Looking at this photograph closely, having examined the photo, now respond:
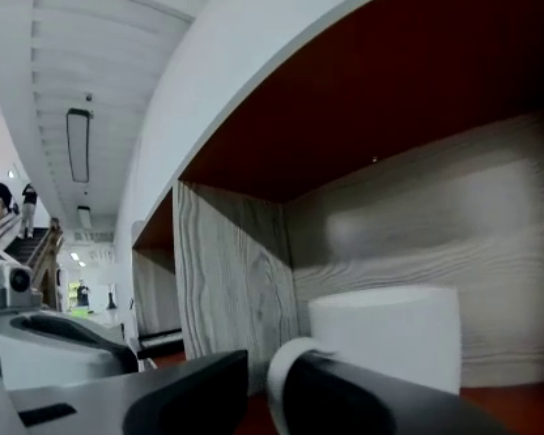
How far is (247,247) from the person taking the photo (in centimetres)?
19.3

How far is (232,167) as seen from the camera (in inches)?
6.34

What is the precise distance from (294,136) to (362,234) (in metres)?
0.107

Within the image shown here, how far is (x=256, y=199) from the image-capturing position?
0.727ft

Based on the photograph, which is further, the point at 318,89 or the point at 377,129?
the point at 377,129

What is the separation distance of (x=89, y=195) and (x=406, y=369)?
13.834ft

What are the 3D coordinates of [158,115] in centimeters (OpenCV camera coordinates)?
(-66.8, -64.2, 107.3)

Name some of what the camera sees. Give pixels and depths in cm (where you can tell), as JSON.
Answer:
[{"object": "wood-grain back wall", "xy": [480, 242]}, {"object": "white cup", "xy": [385, 337], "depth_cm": 7.0}]

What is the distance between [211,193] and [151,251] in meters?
0.307

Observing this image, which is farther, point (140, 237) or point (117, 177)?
point (117, 177)

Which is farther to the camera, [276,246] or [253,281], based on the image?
[276,246]

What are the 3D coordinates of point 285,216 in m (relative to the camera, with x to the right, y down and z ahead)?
(0.017, -0.002, 0.248)

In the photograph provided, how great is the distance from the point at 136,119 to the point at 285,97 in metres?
2.432

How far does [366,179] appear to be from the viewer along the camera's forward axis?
181 mm

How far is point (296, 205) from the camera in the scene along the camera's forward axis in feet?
0.782

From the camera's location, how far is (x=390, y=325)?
0.071 meters

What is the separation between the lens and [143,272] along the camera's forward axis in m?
0.364

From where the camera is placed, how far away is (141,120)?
183.5 centimetres
